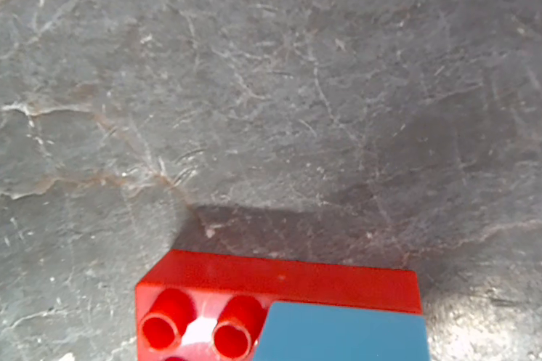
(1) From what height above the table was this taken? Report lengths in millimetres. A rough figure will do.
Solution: about 115 mm
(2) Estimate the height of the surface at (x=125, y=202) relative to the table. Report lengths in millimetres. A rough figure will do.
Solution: about 0 mm
